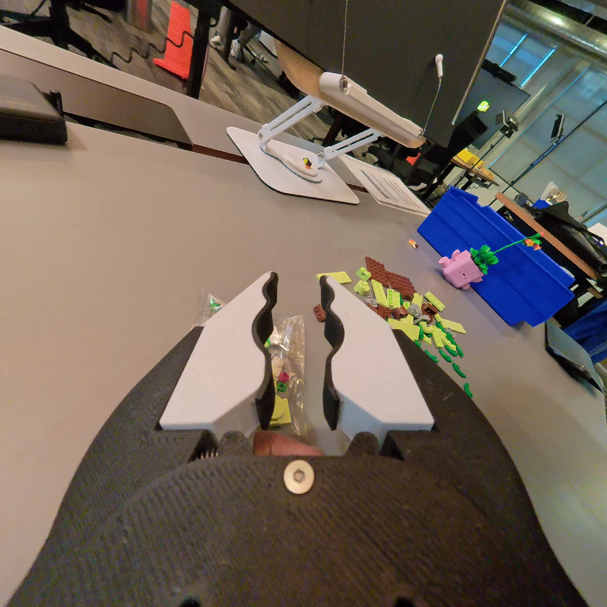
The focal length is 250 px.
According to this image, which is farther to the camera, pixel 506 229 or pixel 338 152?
pixel 506 229

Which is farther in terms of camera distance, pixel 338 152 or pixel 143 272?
pixel 338 152

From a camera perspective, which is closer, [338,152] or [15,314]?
[15,314]

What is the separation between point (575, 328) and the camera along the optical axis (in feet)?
5.416

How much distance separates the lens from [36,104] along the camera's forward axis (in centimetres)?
20.3

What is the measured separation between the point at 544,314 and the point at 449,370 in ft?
0.952

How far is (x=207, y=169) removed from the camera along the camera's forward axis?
30.8 cm

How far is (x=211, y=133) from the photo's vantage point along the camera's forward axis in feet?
1.224

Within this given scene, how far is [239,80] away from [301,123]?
88.3 cm

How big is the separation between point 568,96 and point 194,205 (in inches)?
309.89

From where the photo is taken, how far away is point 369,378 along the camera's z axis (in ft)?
0.247

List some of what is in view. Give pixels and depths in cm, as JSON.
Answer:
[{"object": "white stand", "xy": [296, 163], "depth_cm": 43.1}, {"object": "dark panel", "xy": [395, 42], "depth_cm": 29.5}, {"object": "pink model", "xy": [460, 269], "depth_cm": 44.1}, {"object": "grey table", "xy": [138, 230], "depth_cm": 20.4}, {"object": "blue bin", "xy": [503, 264], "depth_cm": 46.3}]

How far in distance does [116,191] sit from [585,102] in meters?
8.062

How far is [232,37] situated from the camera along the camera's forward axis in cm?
329.5

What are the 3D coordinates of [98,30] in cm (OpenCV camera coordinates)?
(-163.6, -217.9, 203.5)

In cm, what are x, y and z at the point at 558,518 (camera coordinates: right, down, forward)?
(23.3, 19.7, 23.3)

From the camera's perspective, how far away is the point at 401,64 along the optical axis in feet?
1.041

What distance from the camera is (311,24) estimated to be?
0.230 metres
